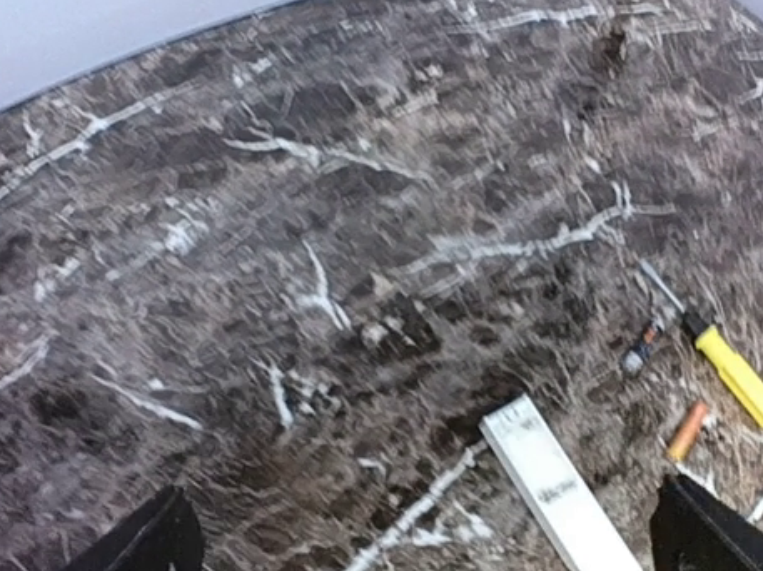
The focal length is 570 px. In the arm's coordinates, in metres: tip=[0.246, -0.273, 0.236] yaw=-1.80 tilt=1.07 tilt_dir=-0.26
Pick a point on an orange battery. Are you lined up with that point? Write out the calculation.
Orange battery: pixel (687, 434)
Where the gripper would land if it went straight down: (406, 568)
Offset right in the image ≈ 0.172 m
Offset up in the image ≈ 0.066 m
Image right, in the arm's axes = (cos(yaw), sin(yaw)) = (cos(-1.80), sin(-1.80)) = (-0.227, -0.974)
Image up, in the arm's axes = (-sin(yaw), cos(yaw)) = (0.974, -0.227)
Move = offset right × image right + offset up × image up = 0.172 × (-0.227, -0.974) + 0.066 × (0.974, -0.227) = (0.025, -0.183) m
New position = tip + move = (0.246, -0.273) + (0.025, -0.183) = (0.271, -0.456) m
Distance to move = √(0.025² + (-0.183)²) = 0.185 m
Lined up (within 0.02 m)? 0.185 ≥ 0.02, so no
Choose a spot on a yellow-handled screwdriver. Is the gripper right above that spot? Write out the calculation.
Yellow-handled screwdriver: pixel (738, 376)
Where the gripper would land if it went straight down: (406, 568)
Offset right in the image ≈ 0.215 m
Offset up in the image ≈ 0.098 m
Image right, in the arm's axes = (cos(yaw), sin(yaw)) = (cos(-1.80), sin(-1.80)) = (-0.227, -0.974)
Image up, in the arm's axes = (-sin(yaw), cos(yaw)) = (0.974, -0.227)
Move = offset right × image right + offset up × image up = 0.215 × (-0.227, -0.974) + 0.098 × (0.974, -0.227) = (0.047, -0.232) m
New position = tip + move = (0.246, -0.273) + (0.047, -0.232) = (0.293, -0.505) m
Distance to move = √(0.047² + (-0.232)²) = 0.237 m
Lined up (within 0.02 m)? 0.237 ≥ 0.02, so no
